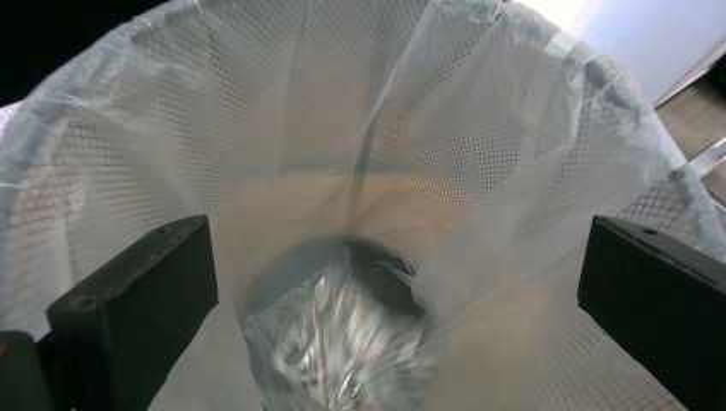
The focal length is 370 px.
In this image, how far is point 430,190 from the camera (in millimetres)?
285

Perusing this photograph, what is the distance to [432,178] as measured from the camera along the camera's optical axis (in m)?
0.27

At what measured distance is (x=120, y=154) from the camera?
149mm

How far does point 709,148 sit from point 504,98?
1.61 meters

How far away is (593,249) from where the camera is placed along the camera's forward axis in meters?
0.09

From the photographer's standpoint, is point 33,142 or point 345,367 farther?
point 345,367

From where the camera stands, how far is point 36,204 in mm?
112

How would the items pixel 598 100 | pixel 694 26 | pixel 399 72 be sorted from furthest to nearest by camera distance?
pixel 694 26 → pixel 399 72 → pixel 598 100

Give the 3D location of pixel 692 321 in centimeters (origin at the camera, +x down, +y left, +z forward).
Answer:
(2.0, -5.8, 6.5)

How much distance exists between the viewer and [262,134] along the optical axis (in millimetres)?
228

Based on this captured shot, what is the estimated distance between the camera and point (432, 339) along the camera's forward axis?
0.34 metres

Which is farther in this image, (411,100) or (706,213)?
(411,100)

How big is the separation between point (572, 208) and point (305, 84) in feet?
0.51

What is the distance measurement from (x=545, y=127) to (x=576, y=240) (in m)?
0.06

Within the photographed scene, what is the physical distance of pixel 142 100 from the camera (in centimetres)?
15.2

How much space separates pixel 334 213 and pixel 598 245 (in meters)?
0.26

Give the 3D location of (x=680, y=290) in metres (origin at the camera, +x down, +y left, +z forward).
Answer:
(0.015, -0.058, 0.067)
